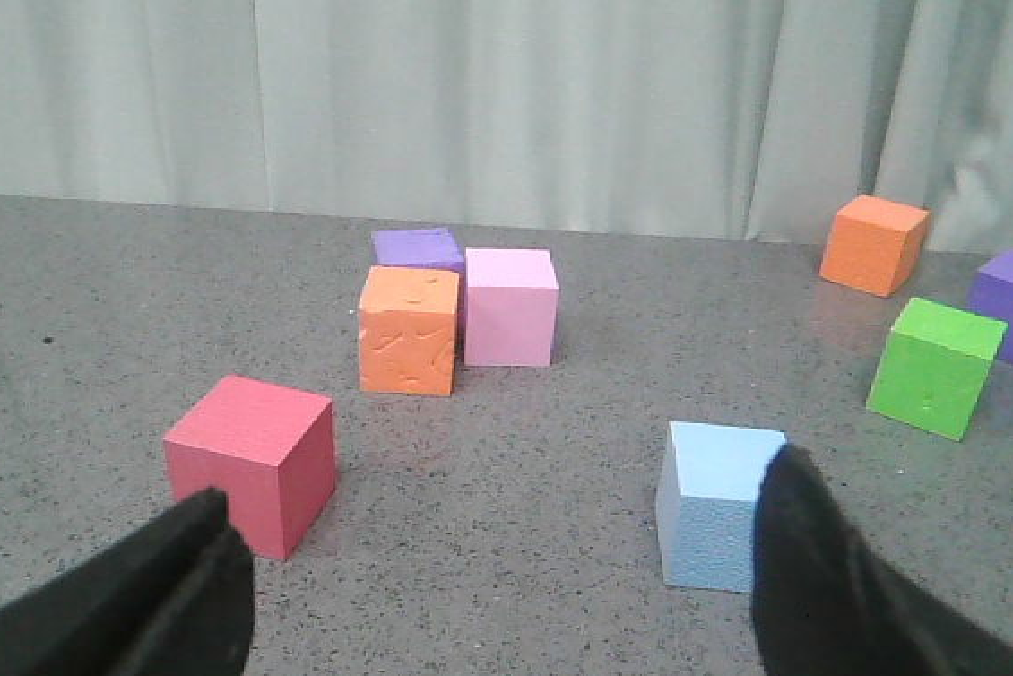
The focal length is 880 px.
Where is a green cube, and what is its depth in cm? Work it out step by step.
Location: (942, 348)
Edge pixels: (915, 426), (955, 309)
Apparent span = √((955 - 915)² + (426 - 309)²) = 124 px
Actual span ≈ 8.1 cm
Distance from the camera = focal length · actual span / apparent span = 880 · 8.1 / 124 = 57.5 cm
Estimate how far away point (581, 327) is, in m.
0.67
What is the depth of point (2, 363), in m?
0.57
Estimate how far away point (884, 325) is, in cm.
69.4
